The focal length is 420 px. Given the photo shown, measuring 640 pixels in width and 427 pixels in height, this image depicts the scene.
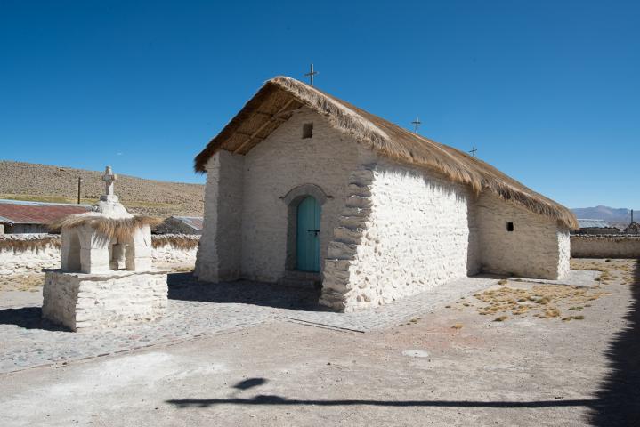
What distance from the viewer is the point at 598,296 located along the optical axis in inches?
393

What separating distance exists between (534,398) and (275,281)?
26.5 ft

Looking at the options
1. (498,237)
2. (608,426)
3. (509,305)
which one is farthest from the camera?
(498,237)

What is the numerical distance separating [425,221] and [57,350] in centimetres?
874

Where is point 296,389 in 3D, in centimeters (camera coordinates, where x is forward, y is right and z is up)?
(441, -25, -186)

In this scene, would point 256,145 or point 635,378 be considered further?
point 256,145

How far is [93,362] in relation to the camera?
5.23 m

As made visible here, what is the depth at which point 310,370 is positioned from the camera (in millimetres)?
5012

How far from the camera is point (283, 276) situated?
445 inches

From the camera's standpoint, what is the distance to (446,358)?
18.2 ft

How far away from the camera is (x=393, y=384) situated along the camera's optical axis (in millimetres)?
4566

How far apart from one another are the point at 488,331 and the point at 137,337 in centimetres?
567

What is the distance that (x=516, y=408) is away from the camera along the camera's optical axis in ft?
12.9

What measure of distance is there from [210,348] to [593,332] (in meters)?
6.09

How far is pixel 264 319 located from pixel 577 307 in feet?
21.4

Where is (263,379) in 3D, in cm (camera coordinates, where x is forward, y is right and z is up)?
(470, -63, -187)

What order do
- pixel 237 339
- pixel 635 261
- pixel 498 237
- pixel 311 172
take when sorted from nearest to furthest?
pixel 237 339, pixel 311 172, pixel 498 237, pixel 635 261

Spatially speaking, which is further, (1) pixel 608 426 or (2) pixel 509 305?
(2) pixel 509 305

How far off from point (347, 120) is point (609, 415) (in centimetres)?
680

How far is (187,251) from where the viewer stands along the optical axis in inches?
723

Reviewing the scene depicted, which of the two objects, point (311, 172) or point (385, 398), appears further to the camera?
point (311, 172)

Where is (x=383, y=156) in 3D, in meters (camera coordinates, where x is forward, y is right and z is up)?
(9.44, 1.43, 1.30)

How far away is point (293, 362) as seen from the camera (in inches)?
209
